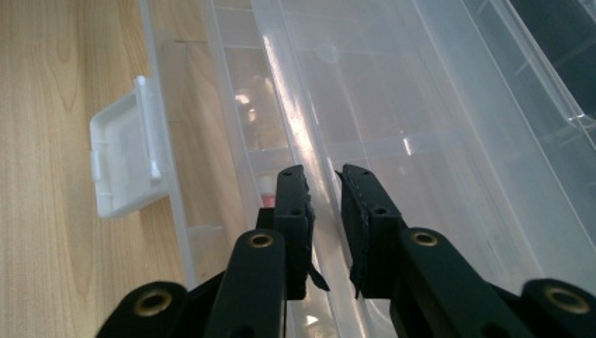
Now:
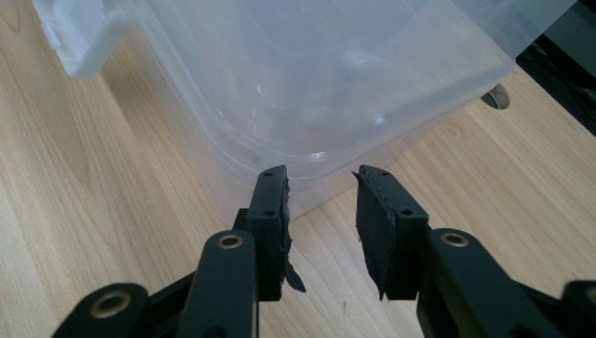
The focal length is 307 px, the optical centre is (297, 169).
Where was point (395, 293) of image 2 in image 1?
on the gripper
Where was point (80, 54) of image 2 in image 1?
[116, 199]
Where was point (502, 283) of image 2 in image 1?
on the gripper
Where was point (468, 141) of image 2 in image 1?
hidden
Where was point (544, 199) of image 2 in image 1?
out of view
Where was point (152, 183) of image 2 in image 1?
hidden
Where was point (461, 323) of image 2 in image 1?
on the gripper
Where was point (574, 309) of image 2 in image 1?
on the gripper
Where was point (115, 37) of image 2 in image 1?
[152, 198]
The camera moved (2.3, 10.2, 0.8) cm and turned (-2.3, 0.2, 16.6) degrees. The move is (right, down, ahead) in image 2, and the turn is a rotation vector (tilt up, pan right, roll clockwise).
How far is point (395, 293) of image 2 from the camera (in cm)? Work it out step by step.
In image 1: it moves with the camera, so can't triangulate
Estimated depth ≈ 7.8 cm
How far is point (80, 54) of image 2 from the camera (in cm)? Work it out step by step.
In image 1: (116, 199)
Lens distortion: small
Corrected for the turn = (116, 199) rotated by (2.3, -0.2, -16.6) degrees = (130, 237)
Shift in y = 237 - 54 = 183 px
Pixels from centre = 237 - 169 = 68 px
Depth = (focal length · move down - pixels from centre · move ahead) / shift = (307 · 10.2 - 68 · 0.8) / 183 = (3131.4 - 54.4) / 183 = 3077 / 183 = 16.8 cm
